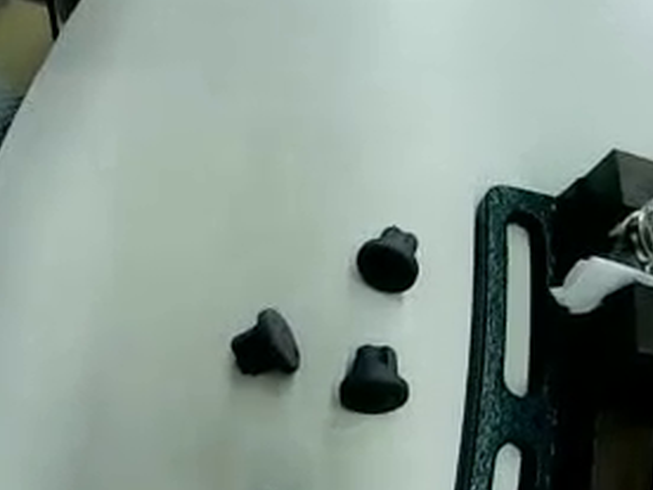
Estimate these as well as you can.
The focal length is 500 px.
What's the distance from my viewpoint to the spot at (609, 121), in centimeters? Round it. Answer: Roughly 19 cm
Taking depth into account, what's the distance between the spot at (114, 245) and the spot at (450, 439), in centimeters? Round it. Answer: Roughly 12 cm
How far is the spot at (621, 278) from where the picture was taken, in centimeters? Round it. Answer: Roughly 11 cm
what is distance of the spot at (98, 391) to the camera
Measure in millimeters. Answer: Roughly 135 mm
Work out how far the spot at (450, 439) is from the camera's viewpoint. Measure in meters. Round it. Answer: Roughly 0.14 m
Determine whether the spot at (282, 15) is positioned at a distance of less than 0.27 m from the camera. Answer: Yes
